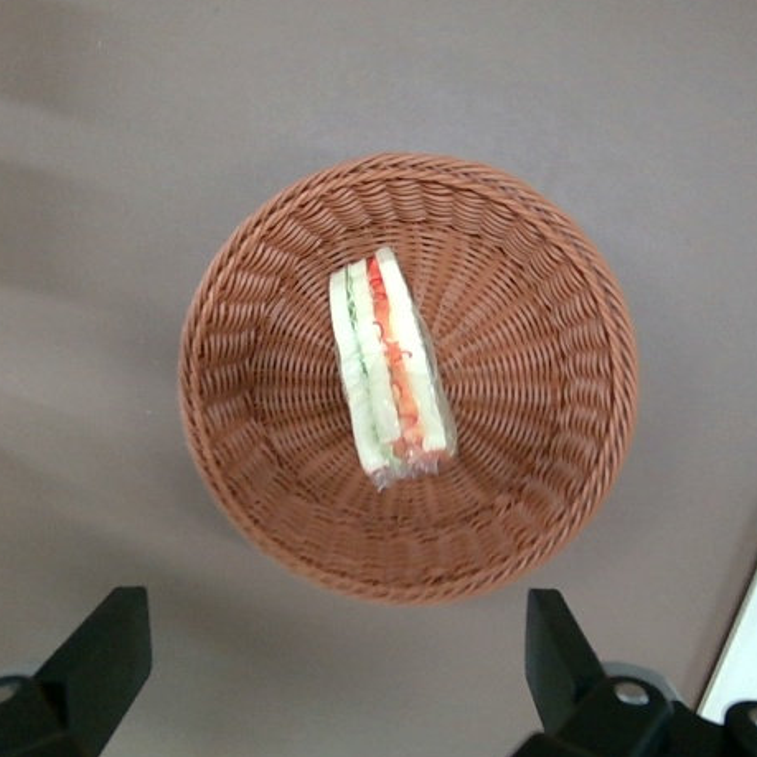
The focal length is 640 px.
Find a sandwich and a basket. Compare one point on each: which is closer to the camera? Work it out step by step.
Sandwich: at (391, 365), depth ≈ 35.7 cm
Basket: at (571, 317), depth ≈ 42.1 cm
Comparison: 35.7 < 42.1
Closer: sandwich
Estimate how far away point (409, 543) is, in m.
0.463
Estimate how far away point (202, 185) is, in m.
0.443
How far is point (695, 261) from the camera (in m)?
0.439
